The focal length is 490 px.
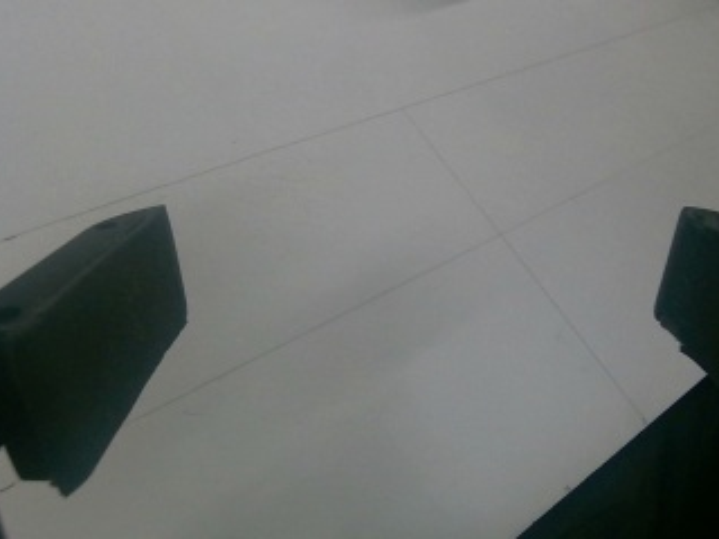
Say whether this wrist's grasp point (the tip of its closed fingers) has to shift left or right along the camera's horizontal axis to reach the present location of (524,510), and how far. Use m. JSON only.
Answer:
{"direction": "right", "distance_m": 0.051}

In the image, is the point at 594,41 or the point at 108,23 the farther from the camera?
the point at 594,41

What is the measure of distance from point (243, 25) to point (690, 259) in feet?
0.92

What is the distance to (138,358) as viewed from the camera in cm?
7.7

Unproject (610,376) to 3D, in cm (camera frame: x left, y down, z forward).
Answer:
(-11.3, 4.8, 21.2)

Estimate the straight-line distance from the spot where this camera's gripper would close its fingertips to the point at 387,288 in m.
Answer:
0.11

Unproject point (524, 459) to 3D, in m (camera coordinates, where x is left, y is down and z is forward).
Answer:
(-0.066, 0.076, 0.190)

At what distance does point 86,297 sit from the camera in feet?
0.22

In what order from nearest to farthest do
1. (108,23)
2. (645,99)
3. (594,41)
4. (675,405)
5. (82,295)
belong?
(82,295), (675,405), (108,23), (645,99), (594,41)

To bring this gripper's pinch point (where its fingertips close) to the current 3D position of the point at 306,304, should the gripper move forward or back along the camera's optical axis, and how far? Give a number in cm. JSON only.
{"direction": "forward", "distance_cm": 10.1}

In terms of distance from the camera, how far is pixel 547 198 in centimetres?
25.6

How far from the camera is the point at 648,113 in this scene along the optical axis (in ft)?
0.99

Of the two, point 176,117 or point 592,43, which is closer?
point 176,117

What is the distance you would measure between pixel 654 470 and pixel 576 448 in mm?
35

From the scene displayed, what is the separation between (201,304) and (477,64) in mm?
222

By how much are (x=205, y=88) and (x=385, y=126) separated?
0.314ft

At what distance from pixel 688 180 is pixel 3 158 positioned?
358mm

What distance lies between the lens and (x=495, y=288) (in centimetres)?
22.6

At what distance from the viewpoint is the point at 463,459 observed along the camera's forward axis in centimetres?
18.6

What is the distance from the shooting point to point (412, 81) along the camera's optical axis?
0.935ft

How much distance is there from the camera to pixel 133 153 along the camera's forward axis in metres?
0.23

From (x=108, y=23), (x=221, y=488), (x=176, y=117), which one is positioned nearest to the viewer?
(x=221, y=488)

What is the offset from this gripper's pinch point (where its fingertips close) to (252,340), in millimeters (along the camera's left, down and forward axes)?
(54, 33, 91)

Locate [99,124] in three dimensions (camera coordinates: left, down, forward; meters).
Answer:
(0.122, -0.069, 0.238)

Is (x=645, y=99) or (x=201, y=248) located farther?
(x=645, y=99)

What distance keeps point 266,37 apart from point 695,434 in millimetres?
299

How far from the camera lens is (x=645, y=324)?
22.8cm
